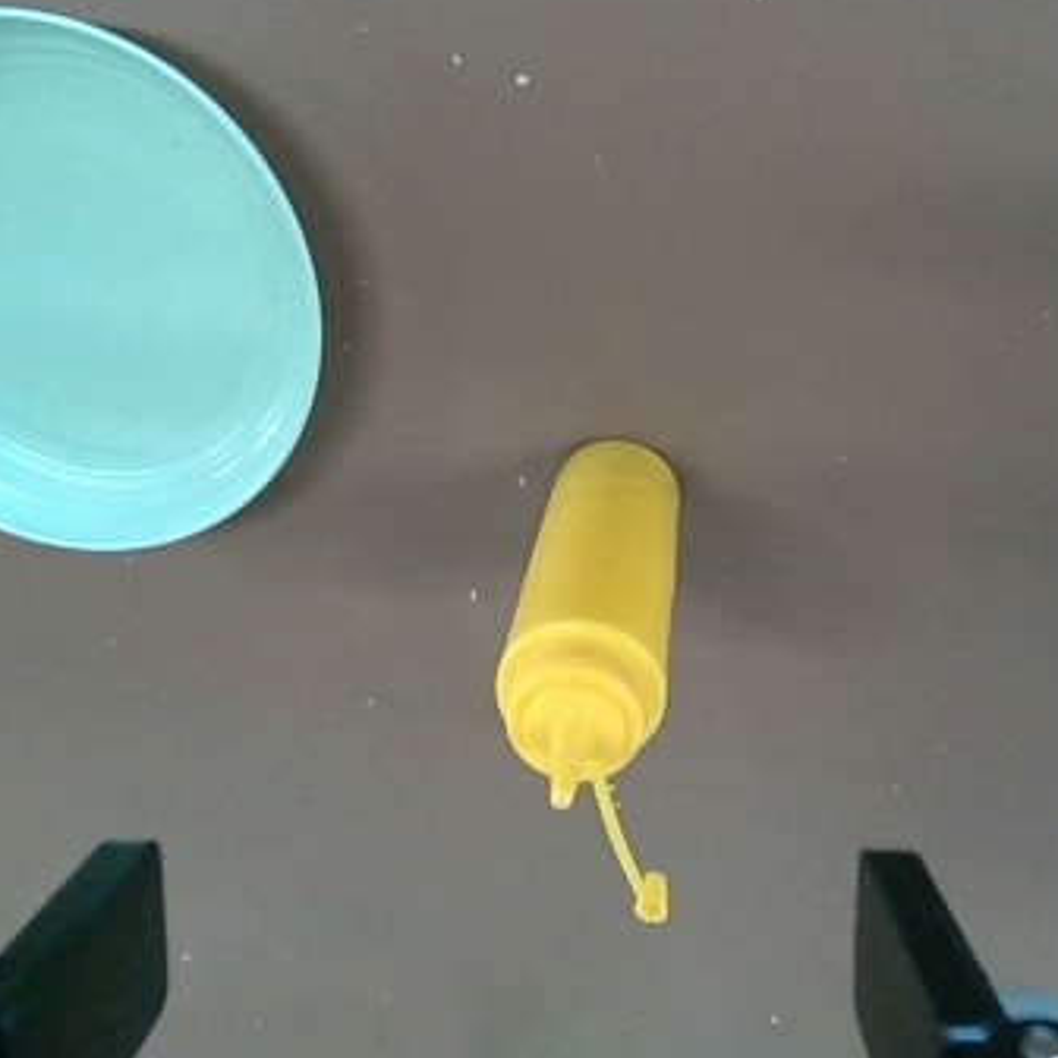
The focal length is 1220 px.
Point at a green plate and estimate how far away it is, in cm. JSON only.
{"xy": [45, 256], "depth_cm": 45.0}
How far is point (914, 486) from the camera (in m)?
0.452
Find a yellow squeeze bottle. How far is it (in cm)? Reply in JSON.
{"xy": [590, 628], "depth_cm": 33.4}
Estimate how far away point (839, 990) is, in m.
0.561
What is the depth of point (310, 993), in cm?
59.4
